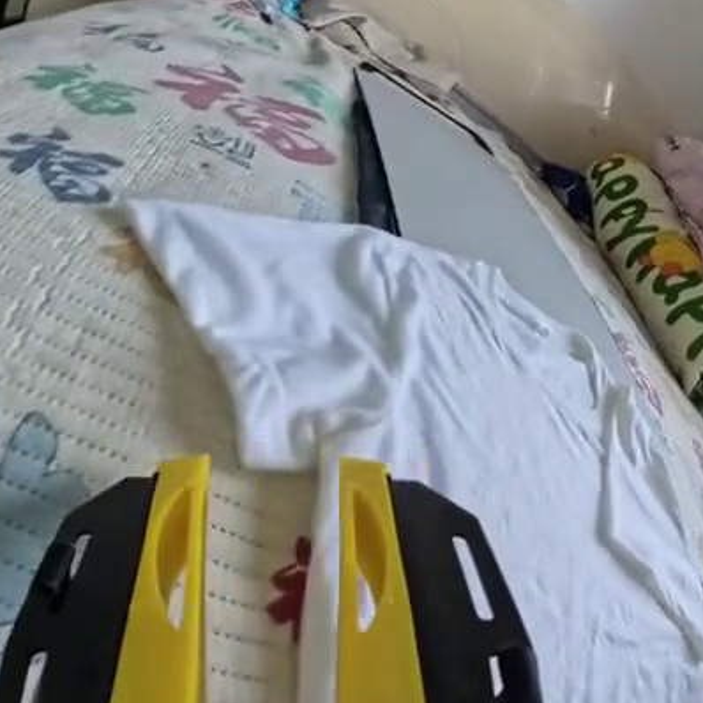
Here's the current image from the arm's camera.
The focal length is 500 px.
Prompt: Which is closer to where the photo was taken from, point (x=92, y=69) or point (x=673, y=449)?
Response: Point (x=92, y=69)

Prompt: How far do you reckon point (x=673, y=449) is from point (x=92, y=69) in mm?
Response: 1047 mm

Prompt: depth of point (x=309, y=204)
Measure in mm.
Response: 491 mm

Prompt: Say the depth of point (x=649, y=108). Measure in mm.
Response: 2069 mm

